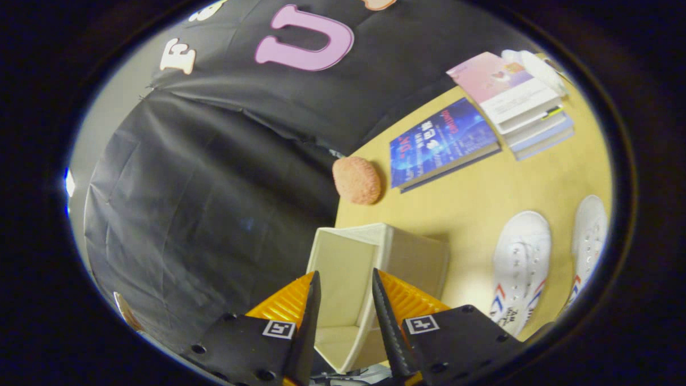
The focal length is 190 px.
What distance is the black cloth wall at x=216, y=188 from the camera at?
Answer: Maybe 62.4 cm.
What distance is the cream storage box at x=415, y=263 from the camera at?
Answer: Maybe 22.3 cm.
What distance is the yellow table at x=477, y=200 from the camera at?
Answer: Maybe 27.8 cm.
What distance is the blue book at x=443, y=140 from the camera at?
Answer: Maybe 35.2 cm.
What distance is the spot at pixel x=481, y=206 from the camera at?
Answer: Maybe 26.4 cm.
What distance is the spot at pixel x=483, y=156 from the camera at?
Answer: Maybe 28.3 cm.
